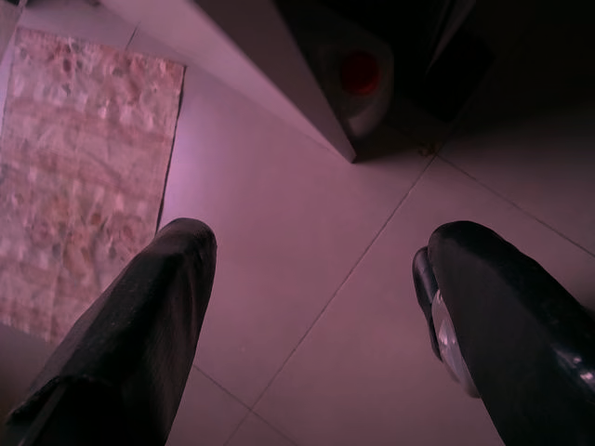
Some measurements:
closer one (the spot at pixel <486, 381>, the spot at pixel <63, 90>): The spot at pixel <486, 381>.
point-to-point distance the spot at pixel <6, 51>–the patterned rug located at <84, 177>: 31.8 cm.
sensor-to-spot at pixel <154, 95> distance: 70.8 cm.
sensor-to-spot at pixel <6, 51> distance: 77.5 cm.
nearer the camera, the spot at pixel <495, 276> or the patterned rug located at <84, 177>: The spot at pixel <495, 276>.
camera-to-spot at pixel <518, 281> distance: 6.7 cm.
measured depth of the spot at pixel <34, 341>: 81.5 cm.
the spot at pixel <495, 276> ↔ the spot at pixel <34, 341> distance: 100.3 cm.
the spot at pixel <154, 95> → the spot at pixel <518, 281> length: 75.8 cm.
